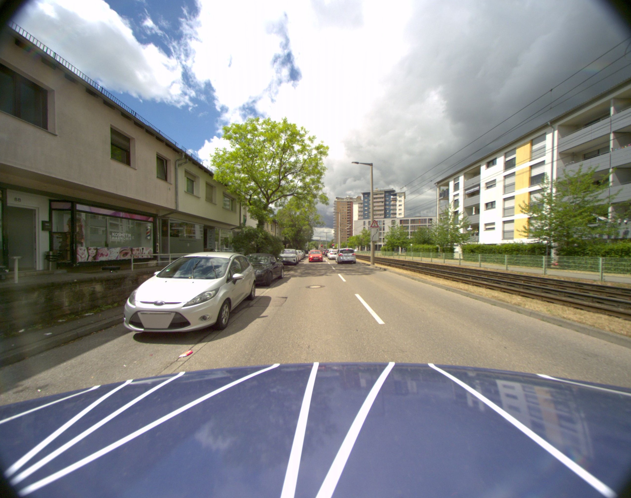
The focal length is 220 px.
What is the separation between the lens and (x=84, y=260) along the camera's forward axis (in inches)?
314

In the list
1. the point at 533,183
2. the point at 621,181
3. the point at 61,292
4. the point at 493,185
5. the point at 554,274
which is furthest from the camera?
the point at 493,185

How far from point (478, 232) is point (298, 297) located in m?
33.2

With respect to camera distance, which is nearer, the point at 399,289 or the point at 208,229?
the point at 399,289

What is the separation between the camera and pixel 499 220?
90.7ft

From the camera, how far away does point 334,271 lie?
15.4 m

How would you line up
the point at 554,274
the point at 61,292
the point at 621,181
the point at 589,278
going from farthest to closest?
the point at 621,181 > the point at 554,274 > the point at 589,278 > the point at 61,292

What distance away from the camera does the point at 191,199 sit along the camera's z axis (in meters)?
13.5

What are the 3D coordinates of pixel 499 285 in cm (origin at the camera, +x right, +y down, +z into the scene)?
(852, 171, 1032)

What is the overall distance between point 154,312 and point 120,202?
8.79 m

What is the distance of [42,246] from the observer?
288 inches

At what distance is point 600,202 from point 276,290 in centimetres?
2182

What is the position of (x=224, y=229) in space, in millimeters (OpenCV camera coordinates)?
(-8001, -1658, 19654)

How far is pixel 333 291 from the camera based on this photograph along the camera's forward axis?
8455mm

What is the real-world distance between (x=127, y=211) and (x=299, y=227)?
3644 cm

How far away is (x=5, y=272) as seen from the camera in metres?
3.53

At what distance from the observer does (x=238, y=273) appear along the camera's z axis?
18.5 feet

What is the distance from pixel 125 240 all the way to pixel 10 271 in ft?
25.6

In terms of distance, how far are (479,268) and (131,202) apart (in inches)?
890

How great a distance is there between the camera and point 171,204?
1173 centimetres

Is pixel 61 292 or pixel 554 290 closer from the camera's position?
pixel 61 292

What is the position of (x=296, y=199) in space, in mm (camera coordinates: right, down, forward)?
(-1699, -4502, 20433)

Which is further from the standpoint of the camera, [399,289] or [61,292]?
[399,289]
